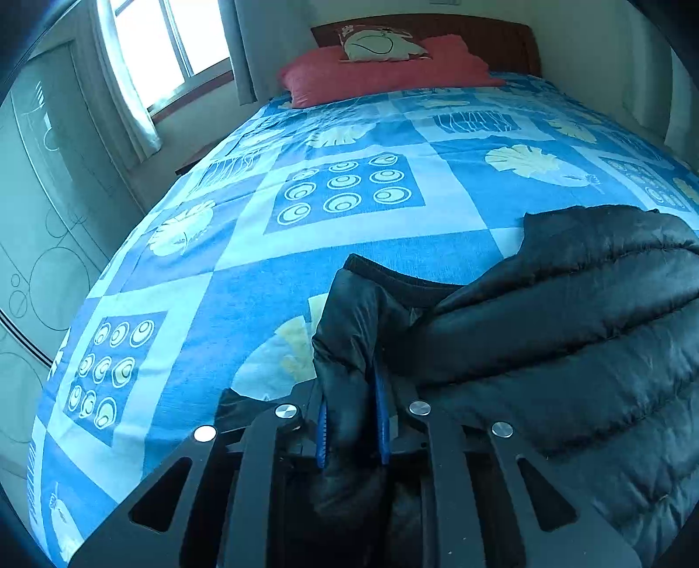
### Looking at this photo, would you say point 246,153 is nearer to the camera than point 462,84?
Yes.

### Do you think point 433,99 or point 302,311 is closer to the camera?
Point 302,311.

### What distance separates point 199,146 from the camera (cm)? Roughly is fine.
About 126 cm.

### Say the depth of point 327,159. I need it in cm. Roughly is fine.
About 34 cm.

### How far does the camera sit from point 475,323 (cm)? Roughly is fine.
About 12 cm.

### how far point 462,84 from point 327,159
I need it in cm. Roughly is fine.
About 74 cm.

